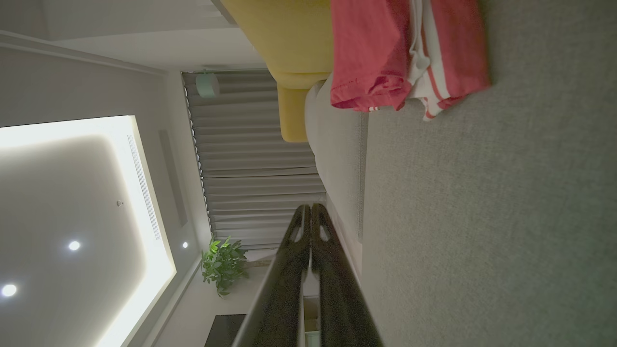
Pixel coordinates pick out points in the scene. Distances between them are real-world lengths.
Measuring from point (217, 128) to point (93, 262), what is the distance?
2.20 meters

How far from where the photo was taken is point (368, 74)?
0.687 feet

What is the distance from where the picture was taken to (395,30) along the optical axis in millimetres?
149

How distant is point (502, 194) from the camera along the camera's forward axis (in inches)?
4.95

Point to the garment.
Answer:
[380,53]

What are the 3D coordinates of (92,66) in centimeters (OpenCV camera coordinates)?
(-200.0, -116.1, 208.9)

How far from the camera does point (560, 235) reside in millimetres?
98

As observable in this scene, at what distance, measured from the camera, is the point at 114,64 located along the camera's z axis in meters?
2.22

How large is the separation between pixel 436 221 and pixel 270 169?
12.004ft

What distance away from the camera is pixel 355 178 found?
60.4 cm

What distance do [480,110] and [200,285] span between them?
3.95 metres

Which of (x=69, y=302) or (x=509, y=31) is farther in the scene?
(x=69, y=302)

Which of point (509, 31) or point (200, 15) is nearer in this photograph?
point (509, 31)

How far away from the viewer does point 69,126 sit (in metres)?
2.04

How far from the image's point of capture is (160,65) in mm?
2691

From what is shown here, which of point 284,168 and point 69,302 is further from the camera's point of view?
point 284,168

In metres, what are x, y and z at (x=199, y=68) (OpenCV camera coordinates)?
(-1.407, -1.595, 3.015)

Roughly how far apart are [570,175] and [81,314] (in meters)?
3.17
